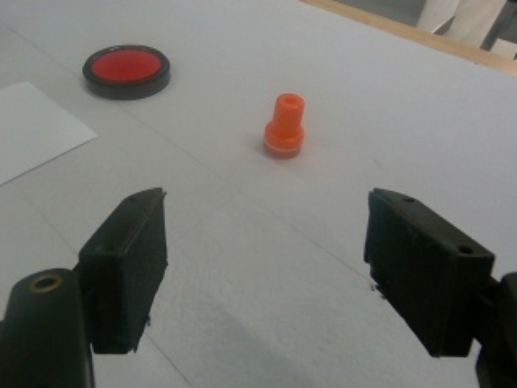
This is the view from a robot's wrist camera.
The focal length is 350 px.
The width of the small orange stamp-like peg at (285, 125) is 0.023 m.
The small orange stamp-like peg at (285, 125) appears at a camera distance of 0.219 m.
